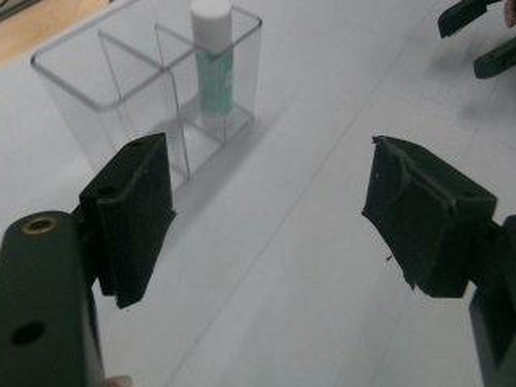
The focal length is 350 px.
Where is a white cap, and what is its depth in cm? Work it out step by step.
Pixel: (216, 37)
Endpoints: (192, 26), (231, 26)
Apparent span = 231 − 192 = 39 px
True span ≈ 2.4 cm
Distance from the camera = focal length × true span / apparent span = 350 × 2.4 / 39 = 21.5 cm
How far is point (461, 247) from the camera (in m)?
0.077
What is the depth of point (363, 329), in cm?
20.7
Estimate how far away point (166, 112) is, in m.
0.201
